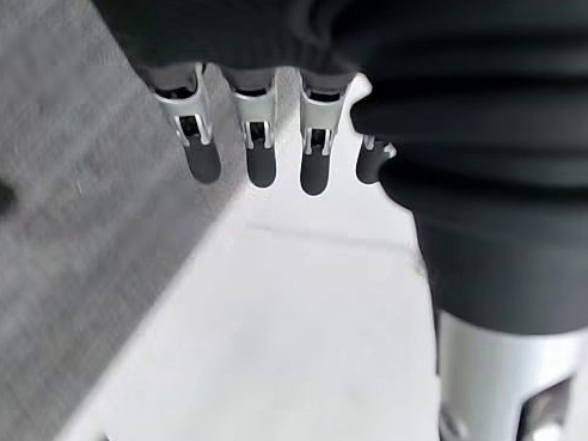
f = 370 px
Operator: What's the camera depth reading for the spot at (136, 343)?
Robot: Approximately 70.3 centimeters
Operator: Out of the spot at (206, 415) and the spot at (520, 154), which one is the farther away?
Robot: The spot at (206, 415)
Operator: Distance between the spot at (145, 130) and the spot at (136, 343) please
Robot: Approximately 39.0 centimeters
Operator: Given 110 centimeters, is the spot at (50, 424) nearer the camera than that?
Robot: Yes
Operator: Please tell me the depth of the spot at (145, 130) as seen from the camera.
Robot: Approximately 70.0 centimeters
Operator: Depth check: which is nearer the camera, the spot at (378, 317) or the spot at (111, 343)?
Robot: The spot at (378, 317)
